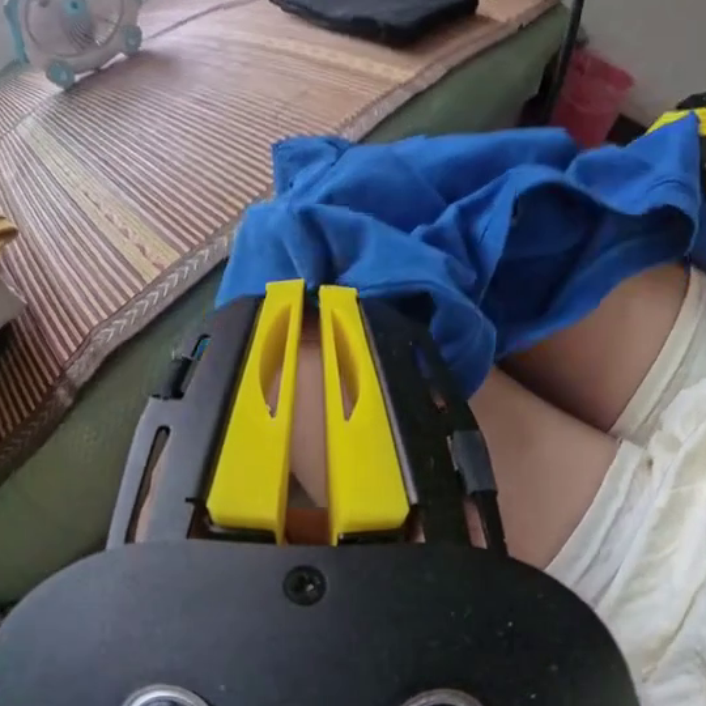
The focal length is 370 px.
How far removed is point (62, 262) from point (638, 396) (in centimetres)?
69.1

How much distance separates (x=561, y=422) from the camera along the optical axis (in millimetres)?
293

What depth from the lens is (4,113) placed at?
0.648m

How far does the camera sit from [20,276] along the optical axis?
14.81 inches

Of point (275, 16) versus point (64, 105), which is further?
point (275, 16)

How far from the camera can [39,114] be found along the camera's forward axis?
583 mm

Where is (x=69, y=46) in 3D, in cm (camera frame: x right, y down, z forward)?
(-73.6, -79.3, 55.7)

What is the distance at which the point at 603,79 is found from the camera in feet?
3.798

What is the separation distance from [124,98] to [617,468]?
39.18 inches

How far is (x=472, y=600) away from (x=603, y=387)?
360 millimetres

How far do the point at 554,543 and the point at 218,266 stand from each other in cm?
43.0

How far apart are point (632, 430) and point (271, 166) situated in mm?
545

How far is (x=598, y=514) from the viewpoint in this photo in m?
0.233

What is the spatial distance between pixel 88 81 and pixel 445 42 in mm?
916

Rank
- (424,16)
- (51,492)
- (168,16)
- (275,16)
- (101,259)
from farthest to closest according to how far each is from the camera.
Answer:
(168,16) → (275,16) → (424,16) → (101,259) → (51,492)

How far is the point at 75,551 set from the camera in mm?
335

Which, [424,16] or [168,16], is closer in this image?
[424,16]

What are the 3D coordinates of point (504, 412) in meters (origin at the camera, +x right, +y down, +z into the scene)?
(0.123, 0.050, 0.288)

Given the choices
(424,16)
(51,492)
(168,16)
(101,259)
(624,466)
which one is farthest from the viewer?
(168,16)

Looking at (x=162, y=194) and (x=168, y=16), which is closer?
(x=162, y=194)

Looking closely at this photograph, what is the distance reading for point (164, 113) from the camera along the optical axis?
1.734 feet

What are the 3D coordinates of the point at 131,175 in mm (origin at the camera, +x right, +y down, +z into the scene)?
(-341, -268, 459)

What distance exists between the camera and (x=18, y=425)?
319 millimetres
